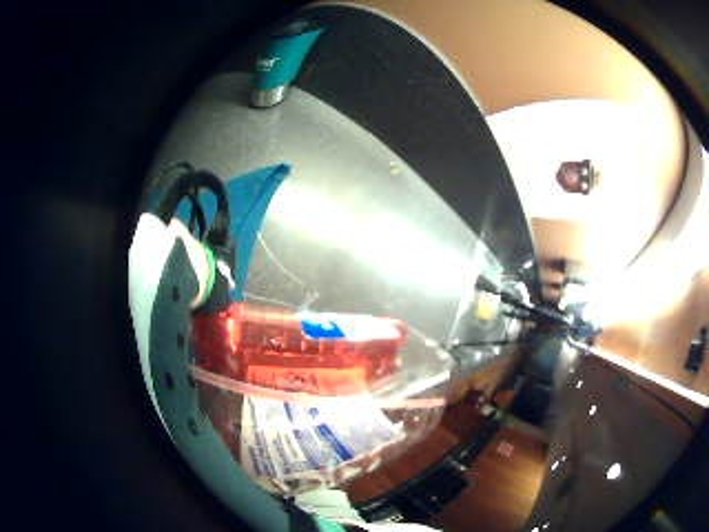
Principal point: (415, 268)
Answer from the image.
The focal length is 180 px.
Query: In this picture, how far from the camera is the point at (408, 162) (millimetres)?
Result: 354 mm
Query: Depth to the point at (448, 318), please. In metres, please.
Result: 0.519 m
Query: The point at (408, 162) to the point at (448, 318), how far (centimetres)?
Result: 42.7 cm
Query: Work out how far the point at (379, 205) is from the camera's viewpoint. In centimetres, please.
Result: 32.8 cm
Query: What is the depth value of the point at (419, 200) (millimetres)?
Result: 391 mm
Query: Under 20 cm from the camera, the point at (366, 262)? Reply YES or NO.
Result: NO
